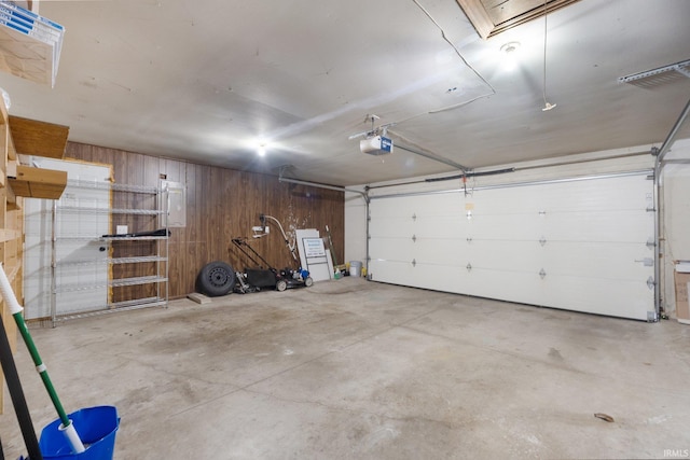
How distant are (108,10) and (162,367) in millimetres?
2691

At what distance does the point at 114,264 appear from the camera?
4.66m

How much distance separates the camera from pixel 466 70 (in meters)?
2.38

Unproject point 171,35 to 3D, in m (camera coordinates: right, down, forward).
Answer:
(-1.15, -1.30, 1.99)

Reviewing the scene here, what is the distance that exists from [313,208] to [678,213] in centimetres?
649

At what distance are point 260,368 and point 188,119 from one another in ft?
9.27

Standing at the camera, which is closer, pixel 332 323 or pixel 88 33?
pixel 88 33

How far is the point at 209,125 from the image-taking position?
361cm

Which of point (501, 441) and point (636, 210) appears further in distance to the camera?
point (636, 210)

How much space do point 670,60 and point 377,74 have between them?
2168 millimetres

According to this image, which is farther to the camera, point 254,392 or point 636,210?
point 636,210

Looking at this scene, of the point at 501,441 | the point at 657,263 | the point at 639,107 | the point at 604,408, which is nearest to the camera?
the point at 501,441

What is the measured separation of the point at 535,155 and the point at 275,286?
5.33 m

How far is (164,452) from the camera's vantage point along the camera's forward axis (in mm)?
1643

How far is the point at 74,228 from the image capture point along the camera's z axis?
4.27 metres

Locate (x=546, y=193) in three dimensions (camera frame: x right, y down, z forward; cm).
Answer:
(341, -62, 507)

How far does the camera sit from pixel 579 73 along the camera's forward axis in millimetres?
2408

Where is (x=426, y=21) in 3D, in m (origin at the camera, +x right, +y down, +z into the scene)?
(0.50, -1.29, 1.84)

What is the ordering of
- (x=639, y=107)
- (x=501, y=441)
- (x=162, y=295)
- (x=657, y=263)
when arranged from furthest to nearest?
(x=162, y=295) > (x=657, y=263) > (x=639, y=107) > (x=501, y=441)

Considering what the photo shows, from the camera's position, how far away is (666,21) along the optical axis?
1.80 metres

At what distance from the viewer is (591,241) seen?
4.66 metres

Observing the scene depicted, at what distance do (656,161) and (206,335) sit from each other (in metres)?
6.44

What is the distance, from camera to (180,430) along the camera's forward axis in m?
1.84
